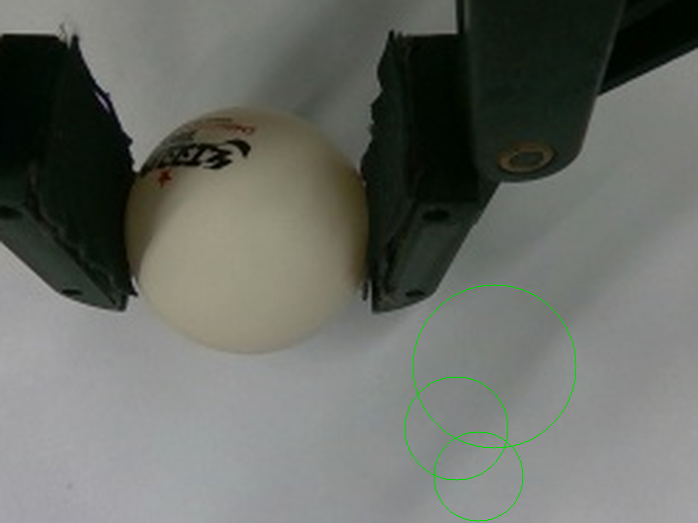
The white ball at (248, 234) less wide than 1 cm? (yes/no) No.
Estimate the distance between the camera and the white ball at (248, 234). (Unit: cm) 7.6 cm.
